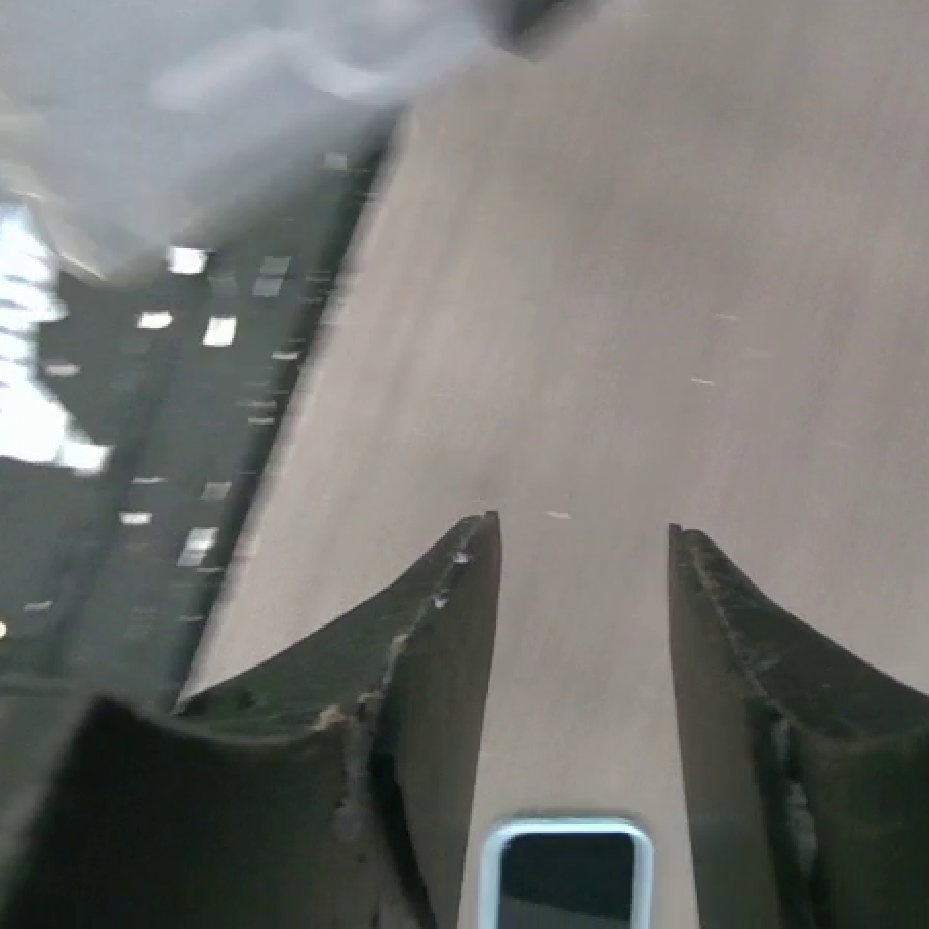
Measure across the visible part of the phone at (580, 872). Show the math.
Real span ≈ 8.2 cm
Edges: (480, 872), (653, 872)
Span in pixels = 653 - 480 = 173 px
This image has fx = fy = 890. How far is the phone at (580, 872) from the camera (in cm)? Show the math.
Depth = focal length · real span / span in pixels = 890 · 8.2 / 173 = 42.2 cm
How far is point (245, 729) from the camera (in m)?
0.065
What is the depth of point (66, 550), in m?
0.376
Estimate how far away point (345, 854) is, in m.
0.063
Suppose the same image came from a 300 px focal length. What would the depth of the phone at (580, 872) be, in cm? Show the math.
Depth = focal length · real span / span in pixels = 300 · 8.2 / 173 = 14.2 cm
